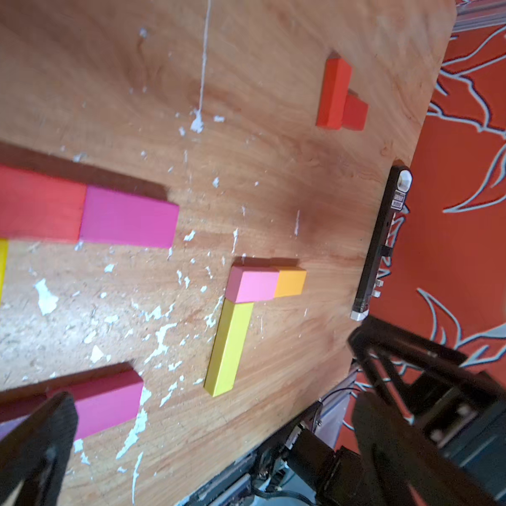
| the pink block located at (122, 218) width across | 2.7 centimetres. |
